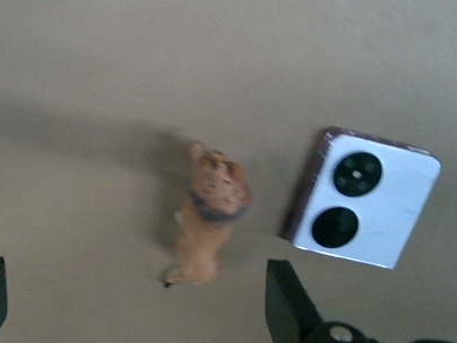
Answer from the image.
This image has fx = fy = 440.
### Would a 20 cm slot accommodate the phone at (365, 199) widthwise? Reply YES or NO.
YES

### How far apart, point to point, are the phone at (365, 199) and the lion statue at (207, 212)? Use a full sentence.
The real-world distance between the phone at (365, 199) and the lion statue at (207, 212) is approximately 12.0 cm.

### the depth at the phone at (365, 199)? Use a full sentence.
The phone at (365, 199) appears at a camera distance of 28.4 cm.

